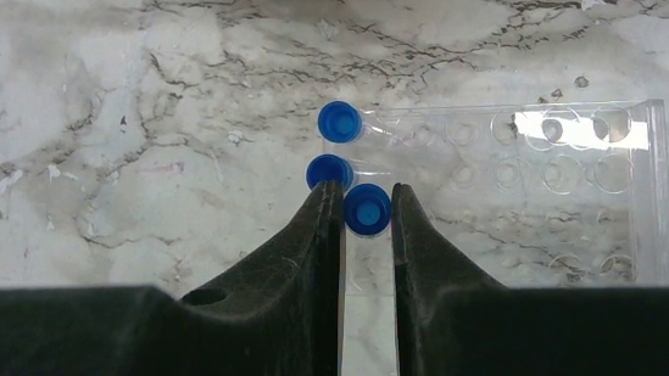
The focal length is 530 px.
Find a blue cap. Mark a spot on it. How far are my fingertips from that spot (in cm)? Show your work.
Where the fingertips would meet: pixel (369, 195), depth ≈ 14.9 cm
Blue cap: pixel (368, 205), depth ≈ 14.5 cm
Ahead = object depth − fingertip depth = 14.5 − 14.9 = -0.4 cm
Right of the fingertips ≈ 0.0 cm
Down from the fingertips ≈ 0.2 cm
Total distance = √(ahead² + right² + down²) = √((-0.4)² + 0.0² + 0.2²) = 0.4 cm
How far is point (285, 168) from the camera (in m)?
0.253
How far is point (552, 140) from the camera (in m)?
0.236
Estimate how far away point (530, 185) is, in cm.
23.6
